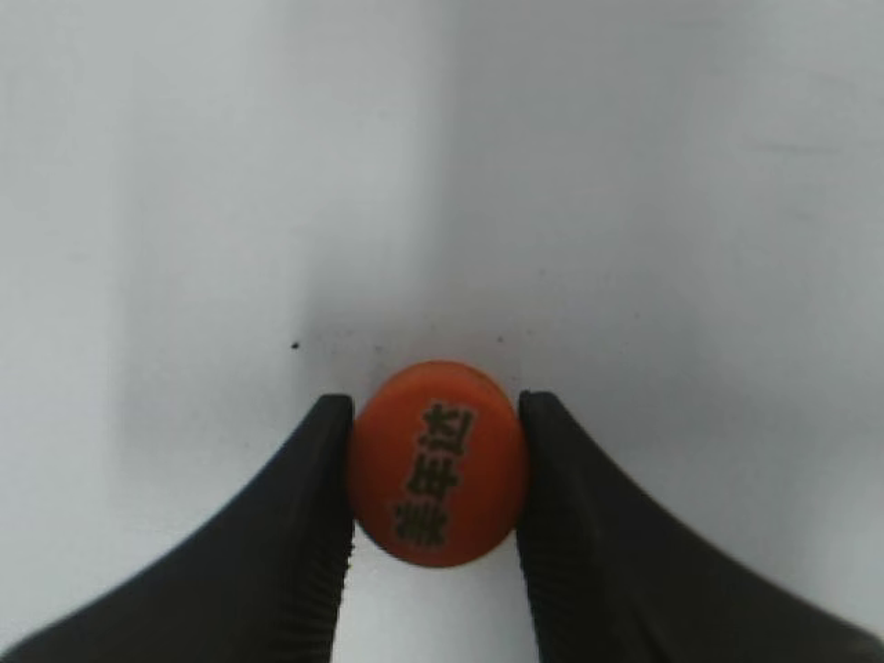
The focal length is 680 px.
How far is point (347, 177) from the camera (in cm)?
11.6
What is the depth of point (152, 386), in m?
0.121
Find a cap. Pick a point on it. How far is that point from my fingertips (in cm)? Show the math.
Where the fingertips would meet: at (438, 448), depth: about 12.1 cm
Cap: at (438, 463), depth: about 9.7 cm
Ahead = object depth - fingertip depth = 9.7 - 12.1 = -2.4 cm
Right of the fingertips: about 0.0 cm
Down from the fingertips: about -0.3 cm
Straight-line distance = sqrt(ahead^2 + right^2 + down^2) = sqrt((-2.4)^2 + 0.0^2 + (-0.3)^2) = 2.4 cm
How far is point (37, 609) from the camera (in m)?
0.126
